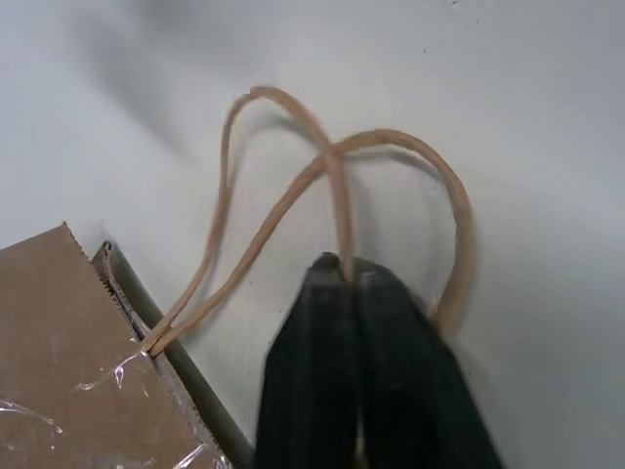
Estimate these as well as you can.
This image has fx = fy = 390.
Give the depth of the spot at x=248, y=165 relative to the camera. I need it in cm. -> 12.7
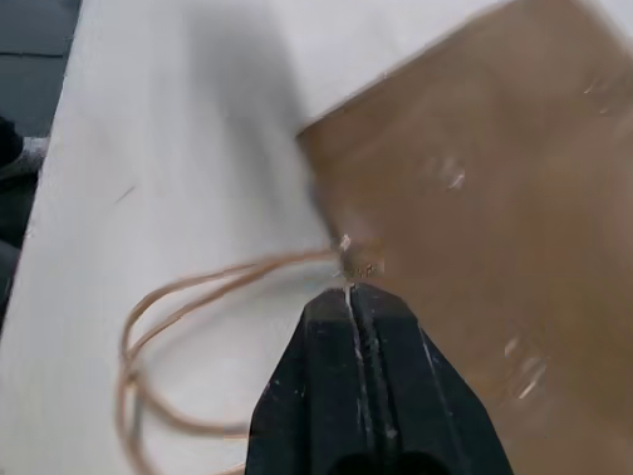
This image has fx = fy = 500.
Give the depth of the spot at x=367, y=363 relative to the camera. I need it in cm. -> 6.8
